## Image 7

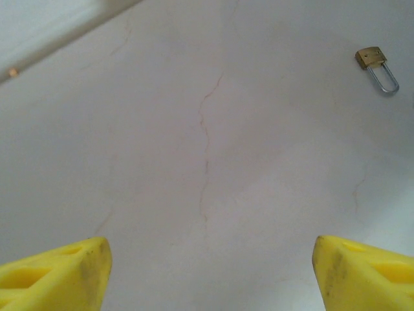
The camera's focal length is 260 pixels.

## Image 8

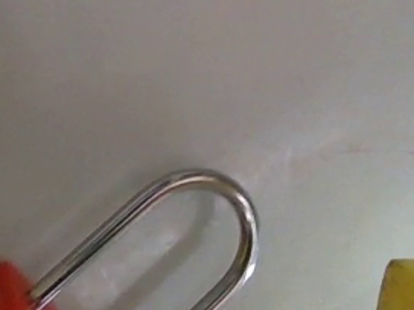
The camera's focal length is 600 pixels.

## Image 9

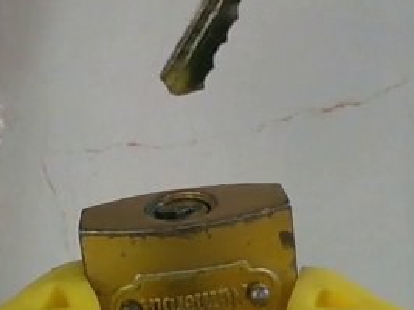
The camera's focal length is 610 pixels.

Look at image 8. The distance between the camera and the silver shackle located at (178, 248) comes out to 12.6 centimeters.
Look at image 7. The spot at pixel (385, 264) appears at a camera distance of 7.0 centimeters.
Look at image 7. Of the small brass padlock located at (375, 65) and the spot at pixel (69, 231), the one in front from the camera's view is the spot at pixel (69, 231).
